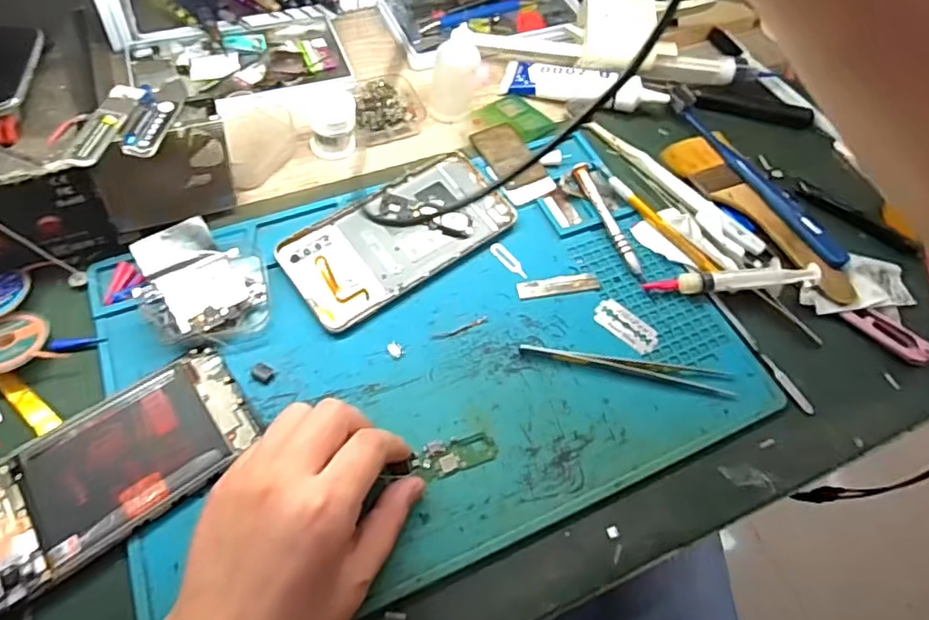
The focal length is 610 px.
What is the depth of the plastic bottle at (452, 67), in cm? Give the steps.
Edges: (463, 23), (451, 122)
Actual span ≈ 7.9 cm
Span in pixels = √((463 - 451)² + (122 - 23)²) = 100 px
Depth = focal length · actual span / span in pixels = 610 · 7.9 / 100 = 48.2 cm
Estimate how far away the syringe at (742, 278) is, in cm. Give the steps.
Edges: (641, 289), (820, 274)
Actual span ≈ 12.3 cm
Span in pixels = √((820 - 641)² + (289 - 274)²) = 180 px
Depth = focal length · actual span / span in pixels = 610 · 12.3 / 180 = 41.7 cm
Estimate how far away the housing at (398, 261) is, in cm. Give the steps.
Edges: (298, 293), (484, 178)
Actual span ≈ 15.4 cm
Span in pixels = √((484 - 298)² + (293 - 178)²) = 219 px
Depth = focal length · actual span / span in pixels = 610 · 15.4 / 219 = 42.9 cm
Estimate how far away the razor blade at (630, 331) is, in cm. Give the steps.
Edges: (596, 305), (656, 349)
Actual span ≈ 4.9 cm
Span in pixels = √((656 - 596)² + (349 - 305)²) = 74 px
Depth = focal length · actual span / span in pixels = 610 · 4.9 / 74 = 40.4 cm
